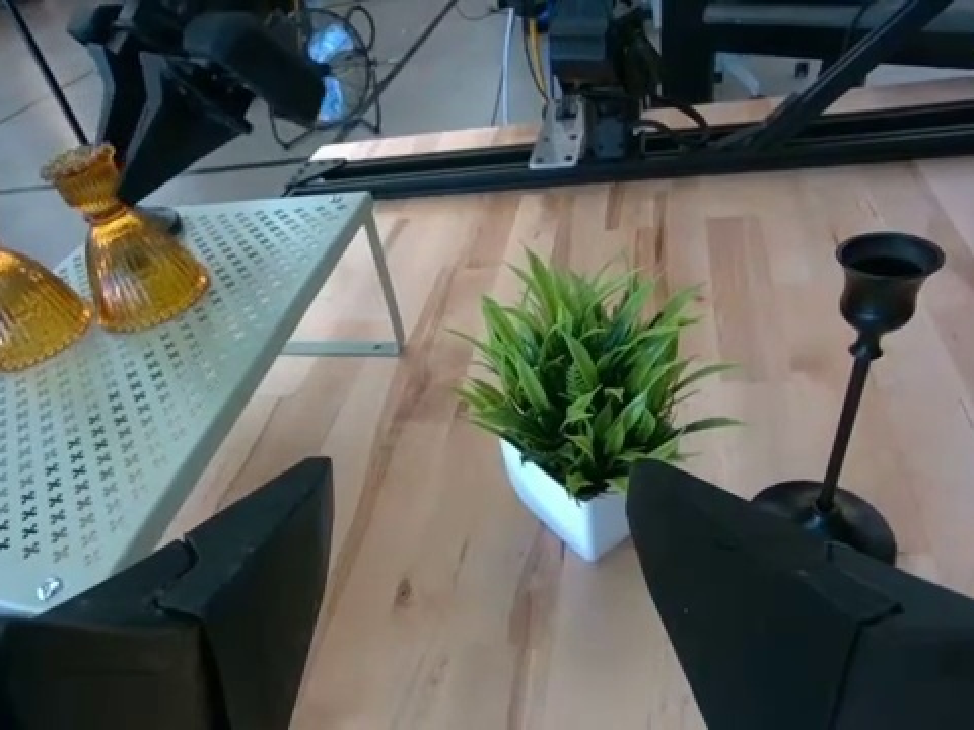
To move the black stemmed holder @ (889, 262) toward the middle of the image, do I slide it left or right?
Left.
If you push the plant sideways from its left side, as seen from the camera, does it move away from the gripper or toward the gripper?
Away from the gripper.
